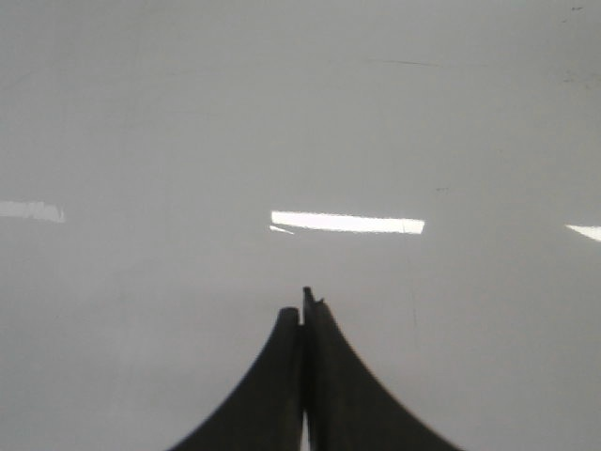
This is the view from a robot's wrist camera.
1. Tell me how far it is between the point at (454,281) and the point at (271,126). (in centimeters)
About 17.9 centimeters, straight-line.
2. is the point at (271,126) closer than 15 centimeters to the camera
no
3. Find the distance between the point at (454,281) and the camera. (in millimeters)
Close to 336 millimeters.
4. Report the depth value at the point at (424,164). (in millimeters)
Depth: 346 millimeters.
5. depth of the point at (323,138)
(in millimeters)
It's roughly 353 millimeters from the lens.
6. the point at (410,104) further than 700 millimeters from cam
no
